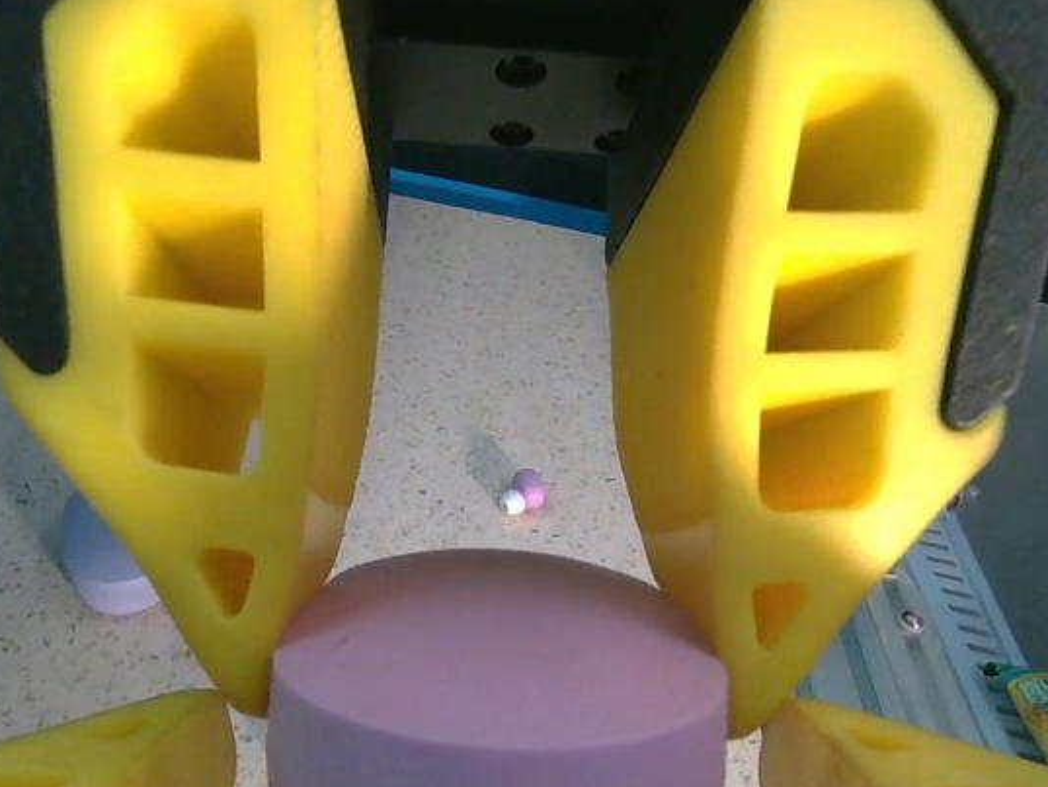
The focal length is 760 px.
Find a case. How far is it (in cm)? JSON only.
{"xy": [498, 717], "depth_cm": 5.2}
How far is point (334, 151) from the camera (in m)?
0.06
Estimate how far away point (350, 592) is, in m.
0.07
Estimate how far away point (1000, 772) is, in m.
0.07
